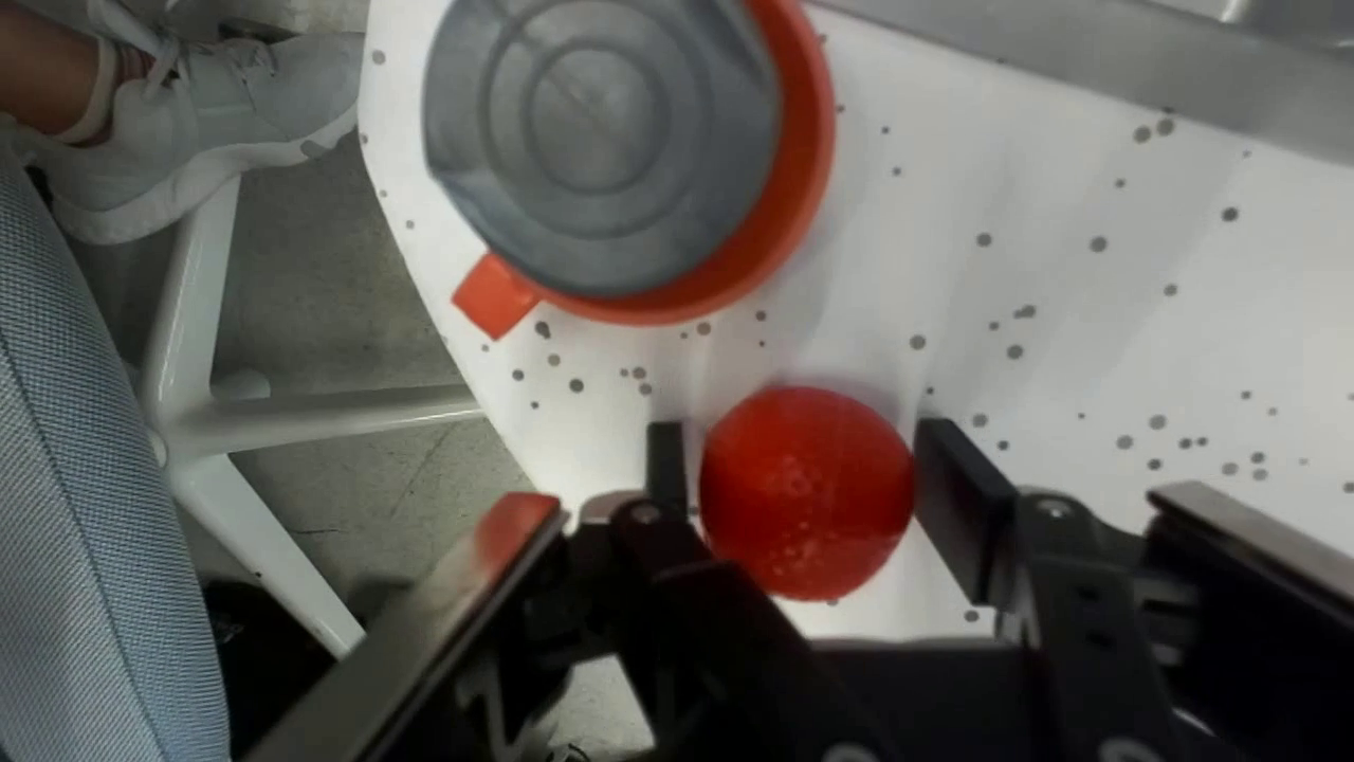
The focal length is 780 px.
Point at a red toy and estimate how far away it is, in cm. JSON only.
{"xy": [804, 519], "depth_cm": 14.4}
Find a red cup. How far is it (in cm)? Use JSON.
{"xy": [809, 159], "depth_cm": 11.4}
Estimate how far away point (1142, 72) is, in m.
0.141
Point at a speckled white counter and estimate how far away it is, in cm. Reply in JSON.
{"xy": [1058, 349], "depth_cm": 15.9}
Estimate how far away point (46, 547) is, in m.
0.340
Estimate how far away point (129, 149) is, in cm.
55.2
